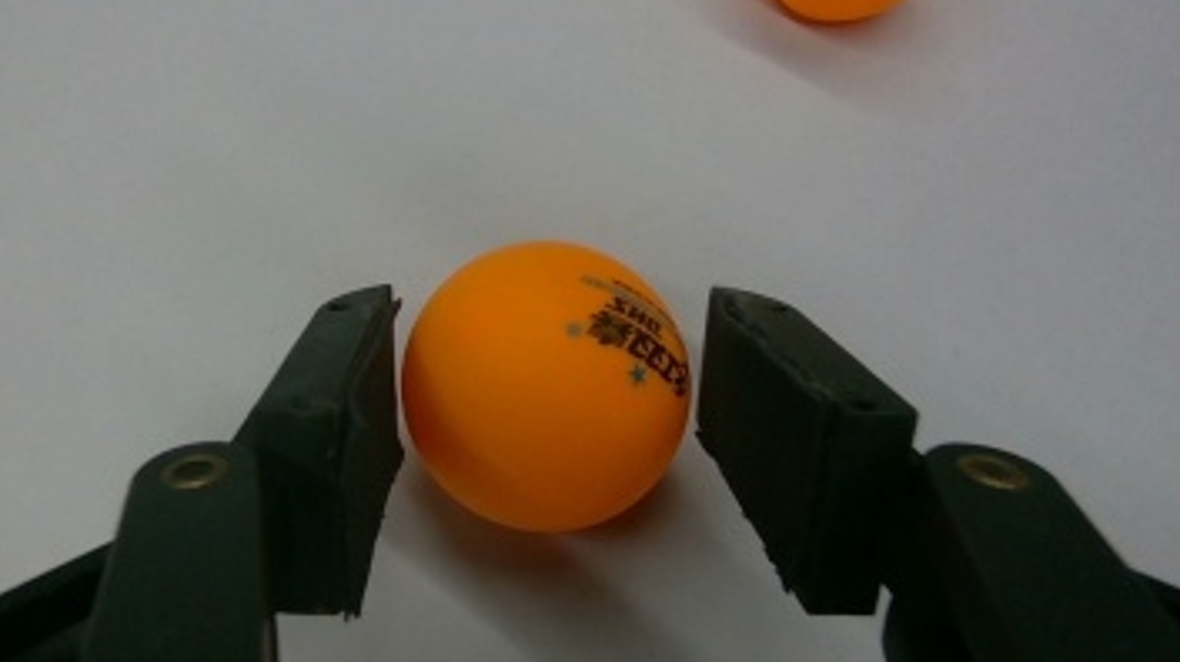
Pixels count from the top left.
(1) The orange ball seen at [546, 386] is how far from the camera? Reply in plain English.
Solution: I'd say 3.1 inches.
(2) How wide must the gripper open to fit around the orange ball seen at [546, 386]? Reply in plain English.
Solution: Something like 1.3 inches.
